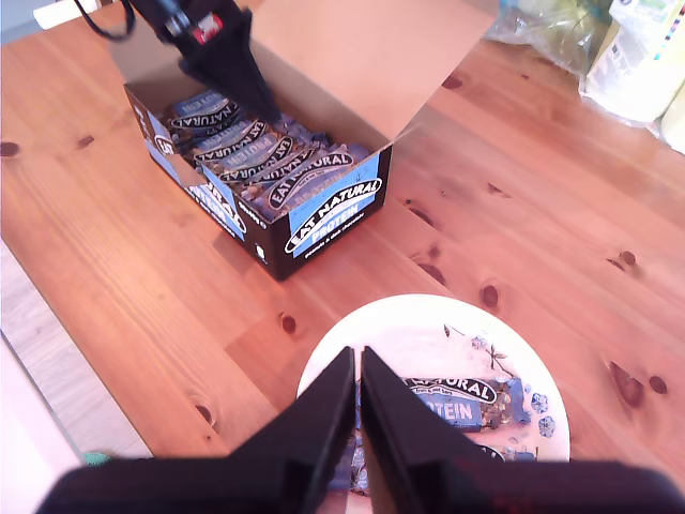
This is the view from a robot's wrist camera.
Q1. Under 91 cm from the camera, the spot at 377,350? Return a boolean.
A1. true

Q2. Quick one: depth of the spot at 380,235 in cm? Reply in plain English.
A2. The z-distance from the camera to the spot at 380,235 is 48.4 cm.

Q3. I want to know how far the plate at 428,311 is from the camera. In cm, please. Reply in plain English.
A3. The camera is separated from the plate at 428,311 by 40.3 cm.

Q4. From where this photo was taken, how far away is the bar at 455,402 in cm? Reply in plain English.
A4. The bar at 455,402 is at a depth of 35.8 cm.

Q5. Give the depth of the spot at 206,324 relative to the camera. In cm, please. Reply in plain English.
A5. The distance from the camera to the spot at 206,324 comes out to 42.1 cm.

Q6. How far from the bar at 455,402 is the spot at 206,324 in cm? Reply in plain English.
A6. The estimated distance from the bar at 455,402 to the spot at 206,324 is 21.8 cm.

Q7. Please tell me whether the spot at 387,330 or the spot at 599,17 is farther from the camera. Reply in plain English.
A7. Of the two, the spot at 387,330 and the spot at 599,17, the farther is the spot at 599,17.

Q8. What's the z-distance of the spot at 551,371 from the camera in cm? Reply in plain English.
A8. The camera is separated from the spot at 551,371 by 40.6 cm.

